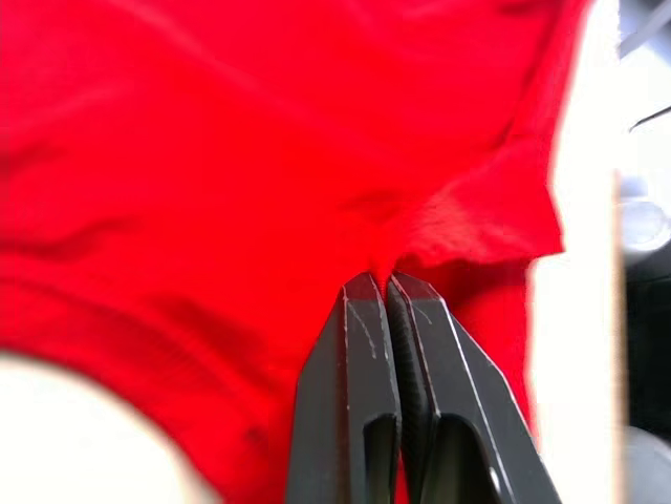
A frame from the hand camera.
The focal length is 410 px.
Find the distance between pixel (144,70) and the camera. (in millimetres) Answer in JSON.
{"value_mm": 146}

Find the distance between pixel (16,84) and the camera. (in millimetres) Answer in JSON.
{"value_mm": 133}

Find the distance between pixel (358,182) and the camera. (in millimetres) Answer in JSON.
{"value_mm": 145}

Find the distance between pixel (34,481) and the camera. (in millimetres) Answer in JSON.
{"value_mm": 101}

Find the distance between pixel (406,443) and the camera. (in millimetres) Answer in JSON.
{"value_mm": 65}

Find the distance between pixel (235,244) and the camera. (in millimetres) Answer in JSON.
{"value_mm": 127}

